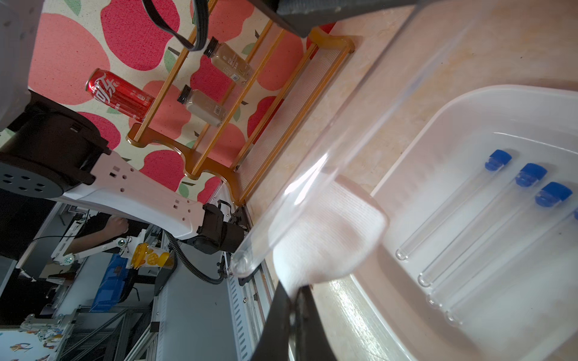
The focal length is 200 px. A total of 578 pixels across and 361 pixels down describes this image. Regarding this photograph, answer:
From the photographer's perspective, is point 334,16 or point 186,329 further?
point 186,329

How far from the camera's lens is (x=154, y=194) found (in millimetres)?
335

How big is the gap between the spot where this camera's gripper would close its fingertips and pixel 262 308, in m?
0.36

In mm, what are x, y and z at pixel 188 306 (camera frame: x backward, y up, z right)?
(-596, -362, -302)

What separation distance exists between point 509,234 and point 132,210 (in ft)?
1.54

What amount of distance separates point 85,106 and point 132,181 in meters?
0.40

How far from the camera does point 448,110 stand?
229mm

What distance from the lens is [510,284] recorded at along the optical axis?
0.19m

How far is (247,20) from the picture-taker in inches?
21.79

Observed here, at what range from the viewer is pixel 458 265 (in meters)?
0.22

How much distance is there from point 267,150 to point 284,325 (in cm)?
53.9

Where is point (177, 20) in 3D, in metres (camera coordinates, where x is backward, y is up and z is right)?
(-0.494, 0.352, -0.277)

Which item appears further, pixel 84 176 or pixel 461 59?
pixel 461 59

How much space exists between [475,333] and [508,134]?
0.20m

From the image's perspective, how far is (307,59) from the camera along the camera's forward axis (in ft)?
2.06

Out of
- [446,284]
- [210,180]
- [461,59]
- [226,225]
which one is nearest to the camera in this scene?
[446,284]

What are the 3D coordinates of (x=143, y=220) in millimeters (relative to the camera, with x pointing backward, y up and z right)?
(-334, -71, -243)

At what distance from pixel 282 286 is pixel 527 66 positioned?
0.37m

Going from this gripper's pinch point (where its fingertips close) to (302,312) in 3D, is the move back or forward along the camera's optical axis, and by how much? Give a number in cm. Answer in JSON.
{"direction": "back", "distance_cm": 2.4}

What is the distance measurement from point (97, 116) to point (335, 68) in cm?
63.9

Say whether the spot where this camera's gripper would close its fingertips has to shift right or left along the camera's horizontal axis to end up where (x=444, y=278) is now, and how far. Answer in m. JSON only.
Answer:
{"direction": "right", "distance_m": 0.169}

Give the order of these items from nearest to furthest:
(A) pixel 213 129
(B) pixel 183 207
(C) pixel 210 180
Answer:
(B) pixel 183 207 → (A) pixel 213 129 → (C) pixel 210 180

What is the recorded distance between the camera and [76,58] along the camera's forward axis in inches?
18.58

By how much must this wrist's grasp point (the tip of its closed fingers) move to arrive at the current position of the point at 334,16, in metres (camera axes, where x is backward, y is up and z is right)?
(0.013, 0.111, 0.018)

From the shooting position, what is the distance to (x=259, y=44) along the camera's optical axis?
0.55 m

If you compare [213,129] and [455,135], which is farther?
[213,129]

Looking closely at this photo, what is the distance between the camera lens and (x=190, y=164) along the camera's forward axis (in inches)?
21.93
